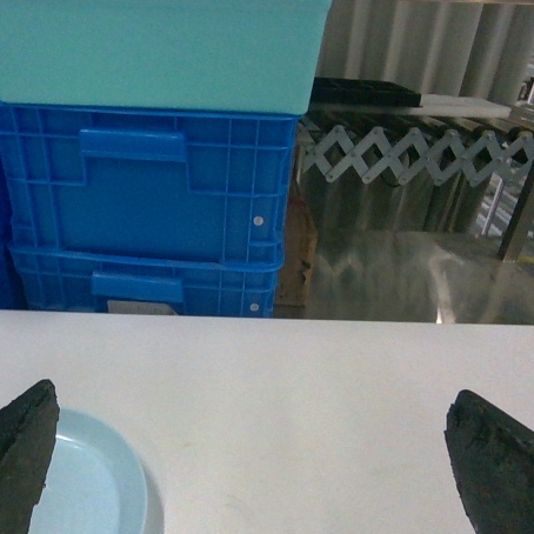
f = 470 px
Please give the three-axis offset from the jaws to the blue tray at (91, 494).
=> 9 centimeters to the left, 21 centimeters down, 13 centimeters forward.
